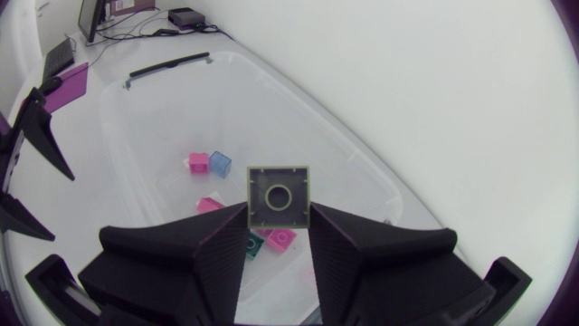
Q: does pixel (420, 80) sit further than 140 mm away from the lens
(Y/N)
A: Y
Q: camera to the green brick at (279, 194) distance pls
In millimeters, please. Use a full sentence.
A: The estimated depth of the green brick at (279, 194) from the camera is 102 mm.
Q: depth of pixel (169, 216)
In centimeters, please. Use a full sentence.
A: Measured from the camera, pixel (169, 216) is 26.2 cm away.
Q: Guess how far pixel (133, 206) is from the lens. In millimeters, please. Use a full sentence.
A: Pixel (133, 206) has a depth from the camera of 251 mm.
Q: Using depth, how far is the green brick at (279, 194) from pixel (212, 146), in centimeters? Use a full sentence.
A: The direct distance between the green brick at (279, 194) and pixel (212, 146) works out to 26.4 cm.
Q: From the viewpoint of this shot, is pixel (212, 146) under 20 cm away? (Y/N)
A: N
